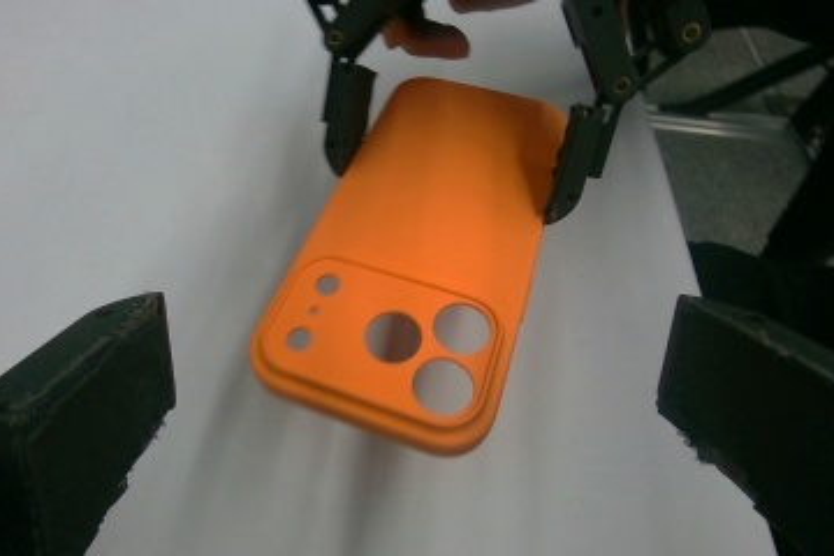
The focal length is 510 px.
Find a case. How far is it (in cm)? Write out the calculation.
Location: (425, 267)
Endpoints: (319, 221), (530, 291)
Size in the image = √((530 − 319)² + (291 − 221)²) = 222 px
Actual size ≈ 7.4 cm
Depth = focal length × actual size ÷ size in the image = 510 × 7.4 ÷ 222 = 17.0 cm
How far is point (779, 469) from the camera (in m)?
0.07
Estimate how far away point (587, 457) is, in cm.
20.8
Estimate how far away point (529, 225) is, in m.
0.17
